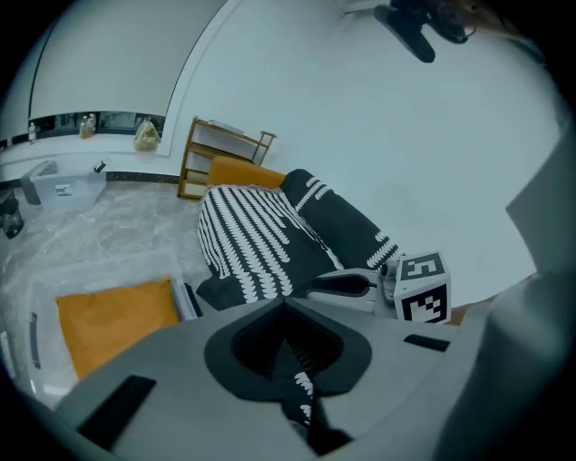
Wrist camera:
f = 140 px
Report the depth value at the wooden shelf at 225,149.
1. 28.5 in
2. 17.1 in
3. 47.3 in
3
When you look at this picture and think about how far things are from the camera, which would you say is nearer, the surface at 297,228 or the surface at 232,119?
1. the surface at 232,119
2. the surface at 297,228
2
Is the camera closer to the surface at 166,185 than to the surface at 174,130?
1. No
2. Yes
1
